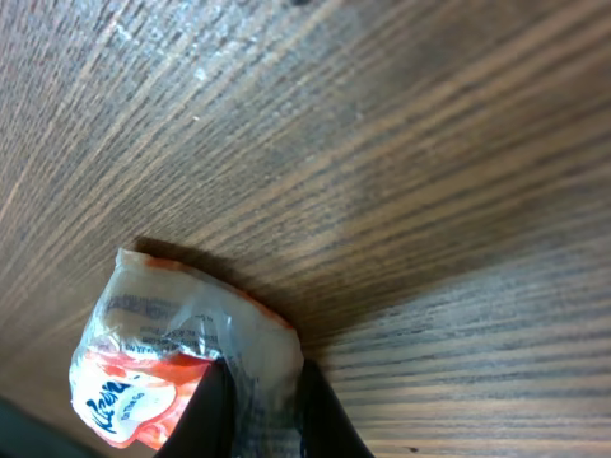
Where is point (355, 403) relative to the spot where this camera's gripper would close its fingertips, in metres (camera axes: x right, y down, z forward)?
(0.023, 0.014, 0.021)

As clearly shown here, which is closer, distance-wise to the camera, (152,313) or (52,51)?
(52,51)

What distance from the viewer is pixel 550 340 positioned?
0.077 metres

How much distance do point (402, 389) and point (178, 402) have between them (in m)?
0.054

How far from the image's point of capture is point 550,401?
89mm

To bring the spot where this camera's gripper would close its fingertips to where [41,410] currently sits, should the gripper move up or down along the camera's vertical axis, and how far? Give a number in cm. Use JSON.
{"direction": "down", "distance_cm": 8.8}

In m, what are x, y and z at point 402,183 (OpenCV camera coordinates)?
(0.014, -0.007, 0.063)

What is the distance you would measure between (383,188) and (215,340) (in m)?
0.047

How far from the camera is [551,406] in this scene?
0.297 ft

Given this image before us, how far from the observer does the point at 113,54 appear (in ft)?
0.202

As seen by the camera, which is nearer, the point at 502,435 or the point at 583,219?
the point at 583,219

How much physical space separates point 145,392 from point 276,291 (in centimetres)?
3.9

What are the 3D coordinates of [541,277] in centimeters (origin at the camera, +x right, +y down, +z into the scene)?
(3.7, 0.8, 6.8)

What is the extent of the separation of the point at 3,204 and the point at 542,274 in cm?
12.1

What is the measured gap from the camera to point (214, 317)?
3.36 inches

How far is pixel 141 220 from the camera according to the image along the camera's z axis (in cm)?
8.8

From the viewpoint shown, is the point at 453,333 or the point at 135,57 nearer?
the point at 135,57

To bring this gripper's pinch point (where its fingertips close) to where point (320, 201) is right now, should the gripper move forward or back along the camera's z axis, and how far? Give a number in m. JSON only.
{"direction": "back", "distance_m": 0.025}

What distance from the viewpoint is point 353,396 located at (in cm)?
11.3

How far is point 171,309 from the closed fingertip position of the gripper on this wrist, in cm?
2.8

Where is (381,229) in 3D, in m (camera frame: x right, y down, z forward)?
(0.012, 0.000, 0.070)

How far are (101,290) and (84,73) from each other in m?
0.071

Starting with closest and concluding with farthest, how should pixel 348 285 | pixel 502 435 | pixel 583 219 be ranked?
1. pixel 583 219
2. pixel 348 285
3. pixel 502 435

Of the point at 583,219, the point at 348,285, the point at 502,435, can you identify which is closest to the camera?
the point at 583,219

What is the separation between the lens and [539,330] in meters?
0.076

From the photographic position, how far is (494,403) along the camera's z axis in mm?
96

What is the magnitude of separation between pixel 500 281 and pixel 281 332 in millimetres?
45
